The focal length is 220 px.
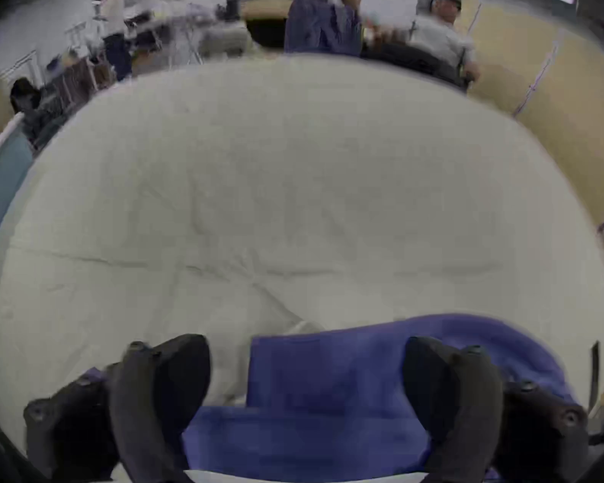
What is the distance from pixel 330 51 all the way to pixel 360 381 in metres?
0.98

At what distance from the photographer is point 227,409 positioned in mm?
106

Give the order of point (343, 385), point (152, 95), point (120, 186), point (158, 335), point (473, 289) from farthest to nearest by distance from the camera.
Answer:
point (152, 95)
point (120, 186)
point (473, 289)
point (158, 335)
point (343, 385)

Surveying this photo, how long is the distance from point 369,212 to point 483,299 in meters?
0.15

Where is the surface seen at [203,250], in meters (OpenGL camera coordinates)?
(-0.085, -0.008, -0.175)

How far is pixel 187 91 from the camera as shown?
0.36 meters

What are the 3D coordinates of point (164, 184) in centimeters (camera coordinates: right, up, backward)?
(-16.0, 6.6, -21.4)

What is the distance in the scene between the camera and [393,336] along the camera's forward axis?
5.36 inches

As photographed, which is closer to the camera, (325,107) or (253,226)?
(253,226)

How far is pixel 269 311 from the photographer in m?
0.15

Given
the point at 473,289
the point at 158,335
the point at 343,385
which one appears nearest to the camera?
the point at 343,385

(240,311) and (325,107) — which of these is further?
(325,107)

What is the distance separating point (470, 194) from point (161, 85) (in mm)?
751

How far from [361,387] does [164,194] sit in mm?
255

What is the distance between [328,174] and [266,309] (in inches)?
6.13

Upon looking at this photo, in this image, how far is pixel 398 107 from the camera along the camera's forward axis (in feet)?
1.16

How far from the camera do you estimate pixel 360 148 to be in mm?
261

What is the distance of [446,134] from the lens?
1.045 feet

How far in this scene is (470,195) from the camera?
0.765 ft

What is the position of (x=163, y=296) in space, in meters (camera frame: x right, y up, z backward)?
(-0.114, -0.046, -0.152)

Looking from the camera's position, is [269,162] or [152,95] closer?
[269,162]

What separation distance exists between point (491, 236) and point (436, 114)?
12.96 inches

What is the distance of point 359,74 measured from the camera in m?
0.46
